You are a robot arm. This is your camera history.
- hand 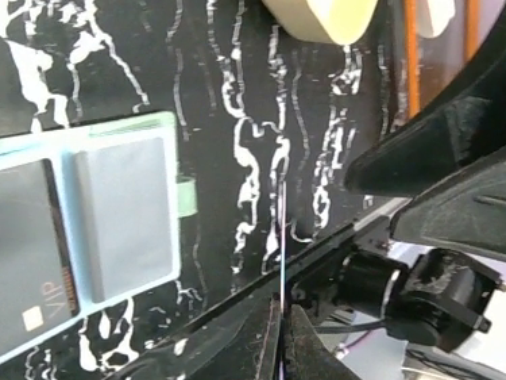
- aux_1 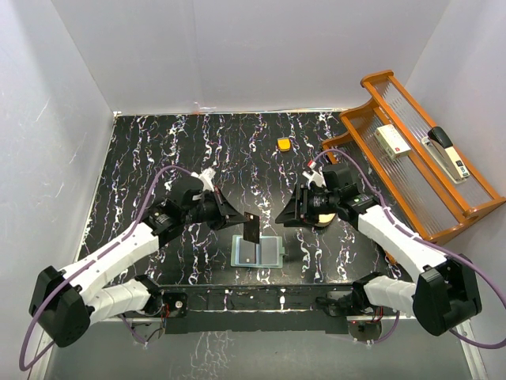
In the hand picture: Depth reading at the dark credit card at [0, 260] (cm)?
Roughly 24.2 cm.

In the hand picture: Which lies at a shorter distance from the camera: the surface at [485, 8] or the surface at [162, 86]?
I'd say the surface at [162, 86].

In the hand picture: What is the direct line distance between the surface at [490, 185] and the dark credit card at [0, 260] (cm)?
Best guess: 21.2 cm.

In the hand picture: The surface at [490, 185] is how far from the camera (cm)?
Its depth is about 20.1 cm.

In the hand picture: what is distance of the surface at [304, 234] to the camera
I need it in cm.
Close to 47.1 cm.

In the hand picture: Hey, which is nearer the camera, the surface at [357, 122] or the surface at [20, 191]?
the surface at [20, 191]

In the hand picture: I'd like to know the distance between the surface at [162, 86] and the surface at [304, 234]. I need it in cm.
Somewhere around 21.2 cm.

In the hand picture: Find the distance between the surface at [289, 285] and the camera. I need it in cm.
The camera is 46.6 cm from the surface at [289, 285].

